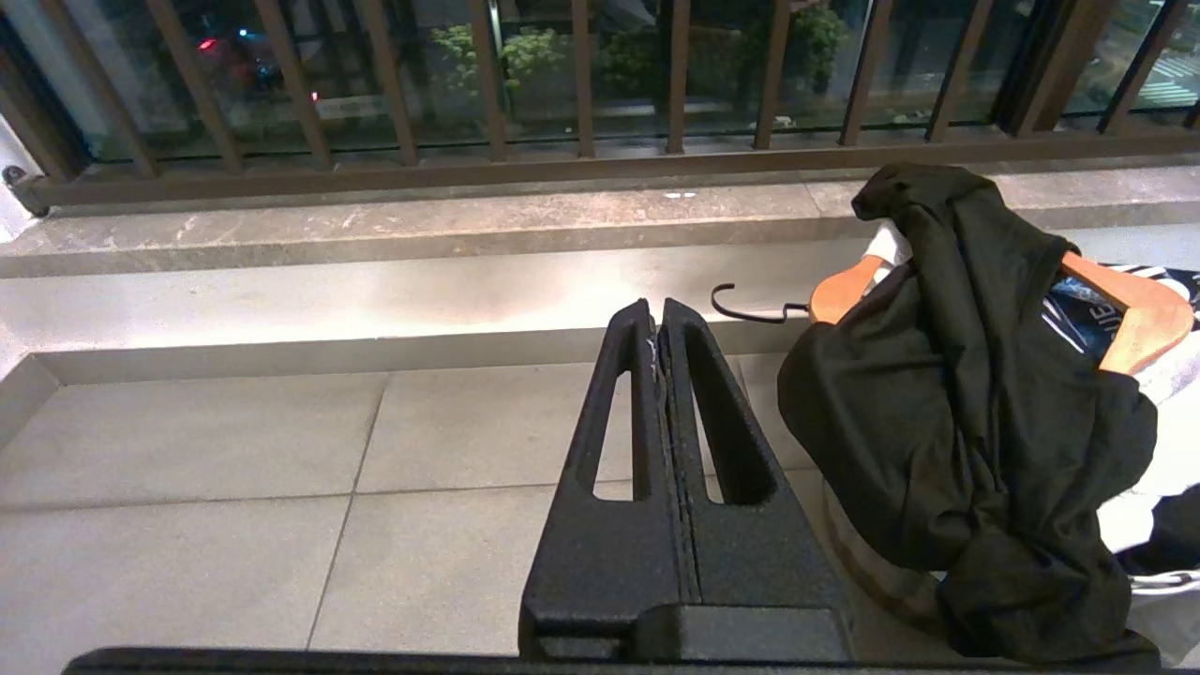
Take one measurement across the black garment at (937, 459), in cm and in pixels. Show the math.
Real size ≈ 24.1 cm
Edge pixels: (845, 508), (1106, 372)
Size in pixels = √((1106 - 845)² + (508 - 372)²) = 294 px
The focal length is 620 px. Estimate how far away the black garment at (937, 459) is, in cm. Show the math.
Depth = focal length · real size / size in pixels = 620 · 24.1 / 294 = 50.8 cm
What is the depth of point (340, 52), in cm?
79.9
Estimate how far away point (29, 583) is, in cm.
78.1
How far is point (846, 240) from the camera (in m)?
0.89
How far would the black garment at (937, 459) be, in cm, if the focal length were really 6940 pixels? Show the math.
Depth = focal length · real size / size in pixels = 6940 · 24.1 / 294 = 568.9 cm
